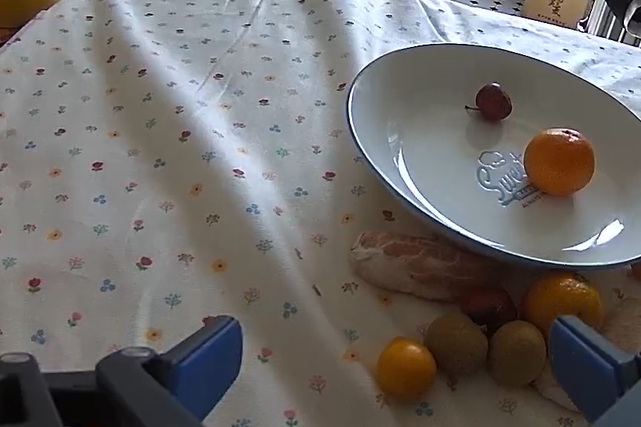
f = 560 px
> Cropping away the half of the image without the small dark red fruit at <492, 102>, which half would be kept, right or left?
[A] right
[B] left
[A] right
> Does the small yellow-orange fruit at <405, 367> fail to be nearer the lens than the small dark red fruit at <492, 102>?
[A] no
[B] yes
[A] no
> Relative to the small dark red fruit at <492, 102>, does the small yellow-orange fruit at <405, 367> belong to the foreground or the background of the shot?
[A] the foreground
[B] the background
[A] the foreground
